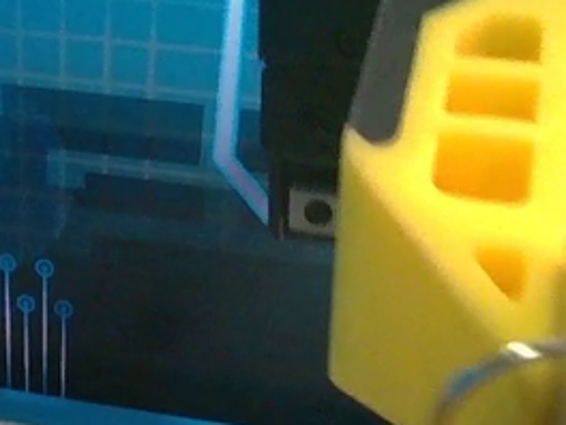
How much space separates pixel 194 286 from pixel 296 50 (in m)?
0.60

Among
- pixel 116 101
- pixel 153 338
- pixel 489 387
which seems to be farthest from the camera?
pixel 153 338

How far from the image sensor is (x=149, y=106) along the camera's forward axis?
0.69 meters

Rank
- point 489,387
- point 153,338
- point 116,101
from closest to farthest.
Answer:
1. point 489,387
2. point 116,101
3. point 153,338

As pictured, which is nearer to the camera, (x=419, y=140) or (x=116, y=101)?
(x=419, y=140)

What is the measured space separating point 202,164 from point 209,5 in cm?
12.8

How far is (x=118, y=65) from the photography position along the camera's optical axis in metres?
0.68

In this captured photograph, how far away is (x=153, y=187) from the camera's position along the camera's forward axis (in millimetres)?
709

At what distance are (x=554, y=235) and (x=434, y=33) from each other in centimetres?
3.5

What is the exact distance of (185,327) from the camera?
75.1 centimetres

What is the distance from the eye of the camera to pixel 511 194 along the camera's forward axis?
0.314 feet

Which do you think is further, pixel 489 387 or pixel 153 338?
pixel 153 338

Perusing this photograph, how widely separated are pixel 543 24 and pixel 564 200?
0.03 meters

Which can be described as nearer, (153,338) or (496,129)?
(496,129)

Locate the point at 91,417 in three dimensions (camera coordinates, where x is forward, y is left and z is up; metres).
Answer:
(0.771, 0.183, -0.195)

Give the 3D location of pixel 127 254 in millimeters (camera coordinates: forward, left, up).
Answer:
(732, 139, -38)

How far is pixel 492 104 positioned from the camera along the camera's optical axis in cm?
10.3

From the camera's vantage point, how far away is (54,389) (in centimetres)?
78.6

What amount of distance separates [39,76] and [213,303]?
24.6 cm

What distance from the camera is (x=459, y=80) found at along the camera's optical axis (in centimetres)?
10.3

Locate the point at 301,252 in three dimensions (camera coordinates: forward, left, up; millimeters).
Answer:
(718, -14, -35)

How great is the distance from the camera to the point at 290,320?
2.432 ft
